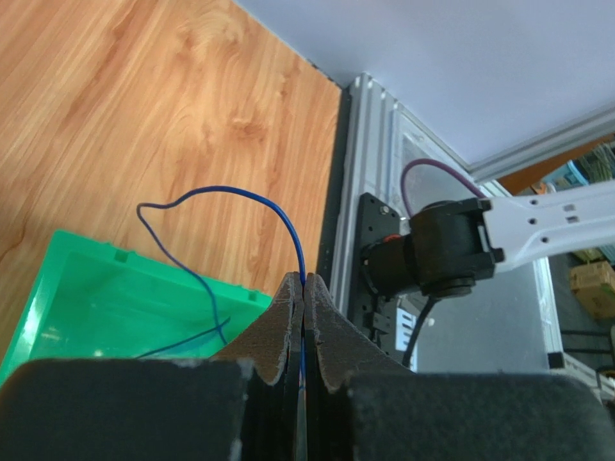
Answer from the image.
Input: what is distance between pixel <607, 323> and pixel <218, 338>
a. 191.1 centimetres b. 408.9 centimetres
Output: b
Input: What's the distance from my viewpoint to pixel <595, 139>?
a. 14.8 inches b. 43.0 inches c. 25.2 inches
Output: c
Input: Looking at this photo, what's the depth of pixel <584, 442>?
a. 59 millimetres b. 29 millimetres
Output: b
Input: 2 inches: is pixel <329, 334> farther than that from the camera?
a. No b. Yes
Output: b
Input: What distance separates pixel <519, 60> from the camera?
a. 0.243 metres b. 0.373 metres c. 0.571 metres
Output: c
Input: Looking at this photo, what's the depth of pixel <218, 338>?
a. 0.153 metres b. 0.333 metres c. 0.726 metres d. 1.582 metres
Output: b
